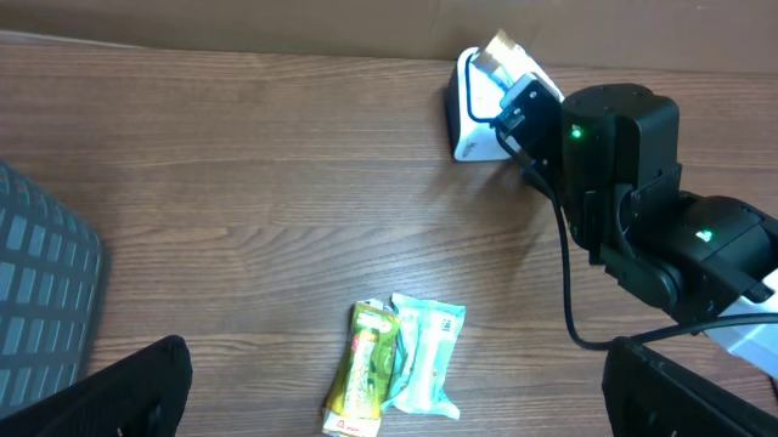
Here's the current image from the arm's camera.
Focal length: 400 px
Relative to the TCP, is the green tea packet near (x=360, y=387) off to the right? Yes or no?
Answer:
No.
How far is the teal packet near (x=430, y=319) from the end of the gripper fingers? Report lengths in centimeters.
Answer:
36.1 cm in a straight line.
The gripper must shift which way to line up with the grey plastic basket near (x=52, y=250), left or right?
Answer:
That's left.
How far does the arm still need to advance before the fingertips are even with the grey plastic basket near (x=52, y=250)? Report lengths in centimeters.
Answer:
Estimated 21.1 cm.
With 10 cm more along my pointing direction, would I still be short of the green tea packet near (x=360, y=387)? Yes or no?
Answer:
Yes.
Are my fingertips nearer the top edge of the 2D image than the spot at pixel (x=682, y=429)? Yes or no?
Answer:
Yes.
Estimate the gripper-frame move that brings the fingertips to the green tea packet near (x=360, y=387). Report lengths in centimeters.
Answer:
In gripper coordinates, the offset from the fingertips to the green tea packet near (x=360, y=387) is 3.1 cm to the left, 25.1 cm down and 20.7 cm forward.
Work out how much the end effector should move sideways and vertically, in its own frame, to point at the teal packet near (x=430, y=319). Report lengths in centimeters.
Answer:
The sideways and vertical offset from the gripper's axis to the teal packet near (x=430, y=319) is 4.4 cm to the right and 22.5 cm down.
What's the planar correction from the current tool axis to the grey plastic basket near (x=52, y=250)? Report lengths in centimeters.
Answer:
It's 28.4 cm to the left and 9.5 cm down in the gripper's frame.
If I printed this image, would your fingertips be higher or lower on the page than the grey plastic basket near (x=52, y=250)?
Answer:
In the image, the fingertips appear lower than the grey plastic basket near (x=52, y=250).
